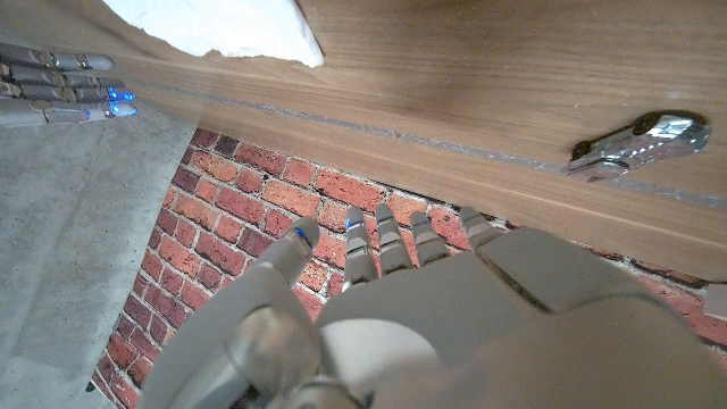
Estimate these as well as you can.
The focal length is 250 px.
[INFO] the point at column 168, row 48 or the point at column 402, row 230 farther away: the point at column 402, row 230
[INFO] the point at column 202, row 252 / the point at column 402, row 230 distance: 593 millimeters
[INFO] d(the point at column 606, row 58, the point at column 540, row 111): 52 millimeters
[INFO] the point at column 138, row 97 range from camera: 719 millimeters
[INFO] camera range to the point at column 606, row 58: 127 millimeters
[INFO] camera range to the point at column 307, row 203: 646 millimeters
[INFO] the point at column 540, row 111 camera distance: 178 millimeters
